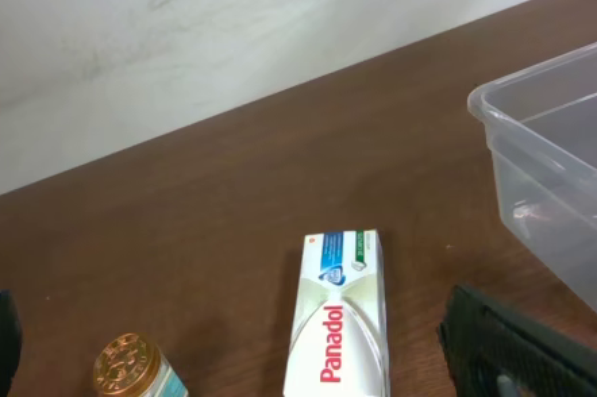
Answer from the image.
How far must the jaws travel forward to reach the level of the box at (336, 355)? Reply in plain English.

Depth-wise, along the approach, the box at (336, 355) lies in front of the fingers by 9.2 centimeters.

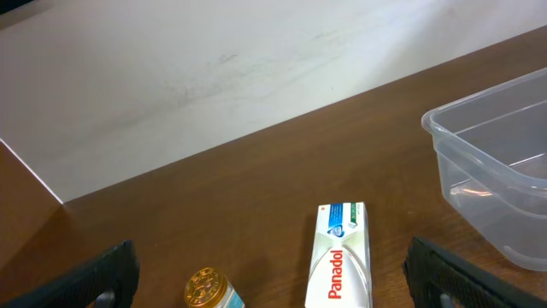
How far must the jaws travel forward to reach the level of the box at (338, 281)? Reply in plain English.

Depth-wise, along the approach, the box at (338, 281) lies in front of the fingers by 9.2 centimeters.

